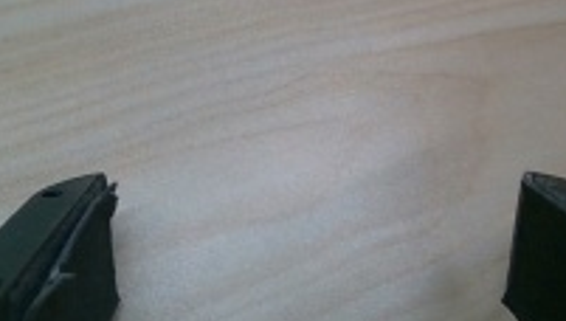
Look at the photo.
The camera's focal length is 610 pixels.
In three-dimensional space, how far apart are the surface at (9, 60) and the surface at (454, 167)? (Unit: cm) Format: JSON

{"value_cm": 9.1}

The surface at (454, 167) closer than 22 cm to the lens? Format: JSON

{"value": true}

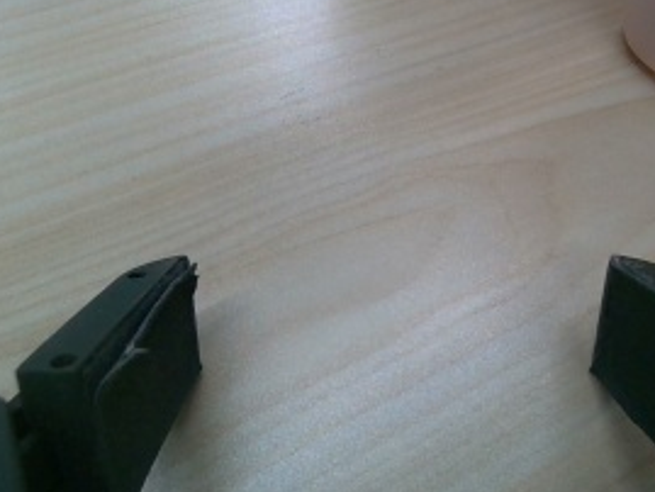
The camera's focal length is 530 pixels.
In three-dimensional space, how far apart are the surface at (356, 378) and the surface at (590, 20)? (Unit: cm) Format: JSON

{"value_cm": 12.7}

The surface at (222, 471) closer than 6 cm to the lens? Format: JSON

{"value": false}

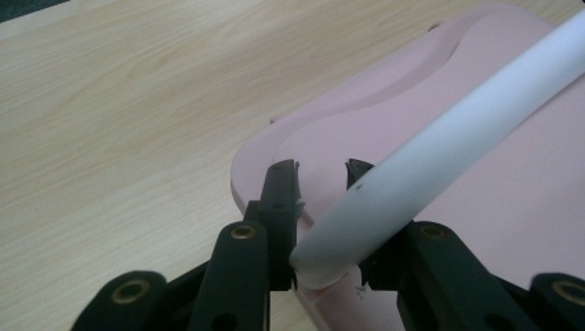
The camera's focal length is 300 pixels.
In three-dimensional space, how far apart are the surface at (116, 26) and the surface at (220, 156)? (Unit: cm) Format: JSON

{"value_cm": 18.7}

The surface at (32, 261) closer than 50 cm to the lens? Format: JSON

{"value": true}

